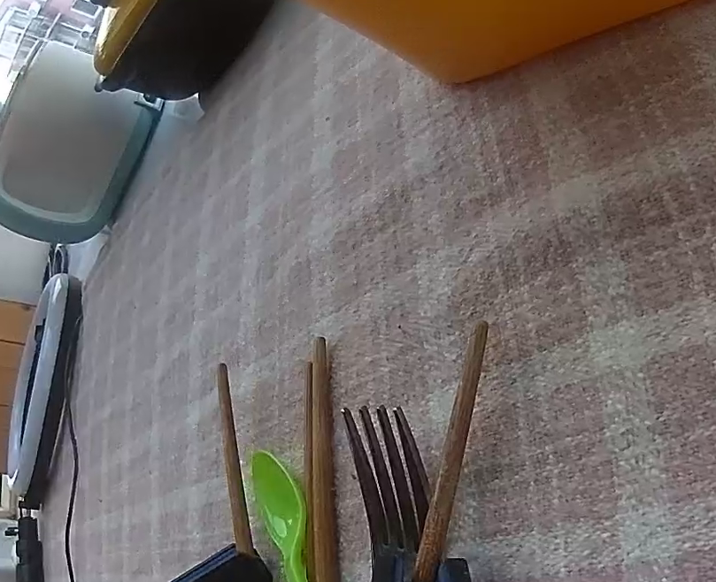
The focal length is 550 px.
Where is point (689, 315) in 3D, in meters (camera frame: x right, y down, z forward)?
(0.066, 0.002, 0.096)

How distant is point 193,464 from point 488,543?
168 millimetres

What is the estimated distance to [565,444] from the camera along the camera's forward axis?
0.107 meters

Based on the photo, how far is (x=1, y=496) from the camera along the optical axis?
0.614m

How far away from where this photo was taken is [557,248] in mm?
126

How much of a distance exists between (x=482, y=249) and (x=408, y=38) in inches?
2.64

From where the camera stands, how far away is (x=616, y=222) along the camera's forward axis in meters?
0.116

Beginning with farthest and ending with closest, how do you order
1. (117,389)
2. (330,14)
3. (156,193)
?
(156,193) → (117,389) → (330,14)

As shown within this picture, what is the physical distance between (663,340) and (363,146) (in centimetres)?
13.8

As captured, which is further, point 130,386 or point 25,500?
point 25,500

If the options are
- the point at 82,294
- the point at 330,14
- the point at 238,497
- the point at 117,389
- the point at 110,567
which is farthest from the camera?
the point at 82,294

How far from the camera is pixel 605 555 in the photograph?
0.298 ft

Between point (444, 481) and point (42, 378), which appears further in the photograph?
point (42, 378)

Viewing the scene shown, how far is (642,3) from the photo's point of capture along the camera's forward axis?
11.8 centimetres

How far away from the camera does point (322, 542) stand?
151 mm

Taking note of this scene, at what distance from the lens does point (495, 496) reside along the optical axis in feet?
0.378

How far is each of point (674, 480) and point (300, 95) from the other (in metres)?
0.235

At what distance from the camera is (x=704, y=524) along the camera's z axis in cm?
7.8

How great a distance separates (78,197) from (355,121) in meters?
0.363

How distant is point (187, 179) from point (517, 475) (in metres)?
0.299

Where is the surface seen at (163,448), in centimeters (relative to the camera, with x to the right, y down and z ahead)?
(-10.4, 7.8, 26.7)

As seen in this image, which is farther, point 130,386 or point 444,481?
point 130,386

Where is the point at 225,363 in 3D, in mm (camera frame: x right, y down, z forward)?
(-59, 30, 236)
